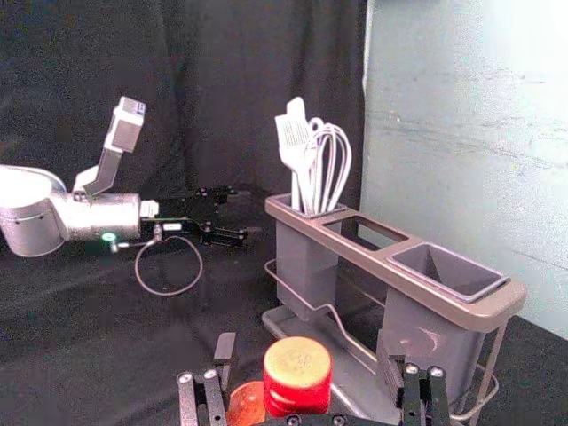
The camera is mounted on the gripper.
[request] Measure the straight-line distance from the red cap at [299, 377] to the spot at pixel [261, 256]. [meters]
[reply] 0.448 m
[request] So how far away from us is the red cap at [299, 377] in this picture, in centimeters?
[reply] 14.0 cm
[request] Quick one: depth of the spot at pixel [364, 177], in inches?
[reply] 39.7 in
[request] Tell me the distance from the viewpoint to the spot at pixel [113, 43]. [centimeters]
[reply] 68.9 cm
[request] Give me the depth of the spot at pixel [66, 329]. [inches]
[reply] 16.4 in
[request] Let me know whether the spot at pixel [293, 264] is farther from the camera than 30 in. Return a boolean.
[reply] false
